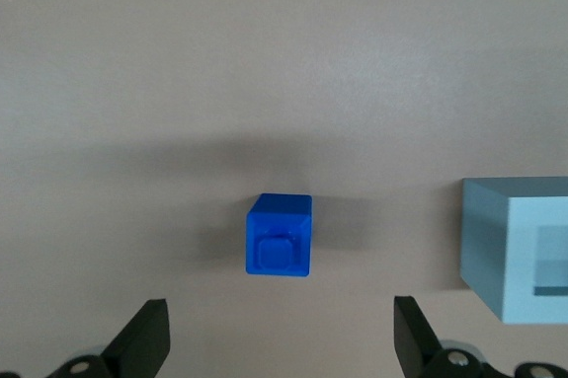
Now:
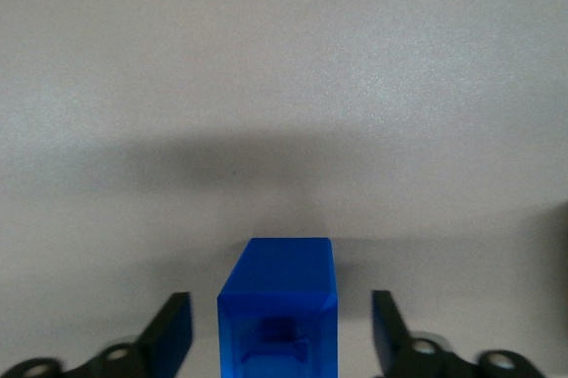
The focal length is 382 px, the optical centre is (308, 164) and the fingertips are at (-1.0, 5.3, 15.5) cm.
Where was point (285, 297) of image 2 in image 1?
[283, 215]
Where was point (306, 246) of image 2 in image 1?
[296, 198]
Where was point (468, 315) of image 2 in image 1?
[394, 248]
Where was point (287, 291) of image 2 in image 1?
[284, 212]
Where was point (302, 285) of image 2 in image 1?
[292, 211]
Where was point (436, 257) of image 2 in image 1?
[376, 210]
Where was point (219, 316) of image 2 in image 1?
[247, 223]
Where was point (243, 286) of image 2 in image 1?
[261, 210]
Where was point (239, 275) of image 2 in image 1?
[258, 207]
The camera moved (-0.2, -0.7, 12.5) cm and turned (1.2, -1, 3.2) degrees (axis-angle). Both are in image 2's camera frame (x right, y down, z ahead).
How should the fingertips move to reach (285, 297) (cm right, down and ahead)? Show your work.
Match in image 1: (283, 215)
Lens distortion: small
Corrected for the turn = (283, 215) rotated by (-1.2, 1, -3.2) degrees = (293, 224)
Shift in y = 224 - 297 = -73 px
Pixels from centre = 224 - 164 = 60 px
Depth = (focal length * move down - pixels from centre * move ahead) / shift = (382 * (-0.7) - 60 * 12.5) / (-73) = (-267.4 - 750) / (-73) = -1017.4 / (-73) = 13.9 cm
Right of the camera = (x - centre x) * depth / focal length = (285 - 308) * 13.9 / 382 = -0.8 cm
Down from the camera = (y - centre y) * depth / focal length = (297 - 164) * 13.9 / 382 = 4.8 cm
From the fingertips = (right, down, depth) - fingertips = (-0.8, 4.8, 13.9) - (-1.0, 5.3, 15.5) = (0.2, -0.5, -1.6) cm
Would the fingertips close on that exact spot? yes
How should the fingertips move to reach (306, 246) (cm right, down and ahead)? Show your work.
Match in image 1: (296, 198)
Lens distortion: small
Corrected for the turn = (296, 198) rotated by (-1.2, 1, -3.2) degrees = (305, 206)
Shift in y = 206 - 246 = -40 px
Pixels from centre = 206 - 164 = 42 px
Depth = (focal length * move down - pixels from centre * move ahead) / shift = (382 * (-0.7) - 42 * 12.5) / (-40) = (-267.4 - 525) / (-40) = -792.4 / (-40) = 19.8 cm
Right of the camera = (x - centre x) * depth / focal length = (306 - 308) * 19.8 / 382 = -0.1 cm
Down from the camera = (y - centre y) * depth / focal length = (246 - 164) * 19.8 / 382 = 4.3 cm
From the fingertips = (right, down, depth) - fingertips = (-0.1, 4.3, 19.8) - (-1.0, 5.3, 15.5) = (0.9, -1.0, 4.3) cm
Would the fingertips close on that exact spot? no
